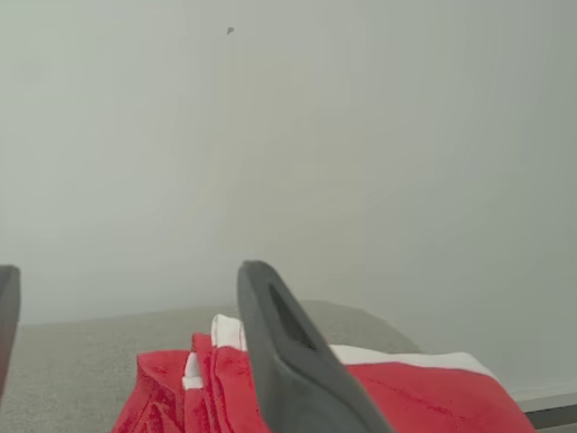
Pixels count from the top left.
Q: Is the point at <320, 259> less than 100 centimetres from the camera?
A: yep
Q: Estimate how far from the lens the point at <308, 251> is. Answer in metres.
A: 0.624 metres
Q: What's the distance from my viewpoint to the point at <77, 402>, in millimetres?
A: 314 millimetres
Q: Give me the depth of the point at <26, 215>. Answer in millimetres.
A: 499 millimetres
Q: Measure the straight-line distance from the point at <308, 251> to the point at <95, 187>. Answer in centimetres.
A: 24.2 centimetres
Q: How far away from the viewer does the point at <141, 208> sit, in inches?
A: 21.3 inches
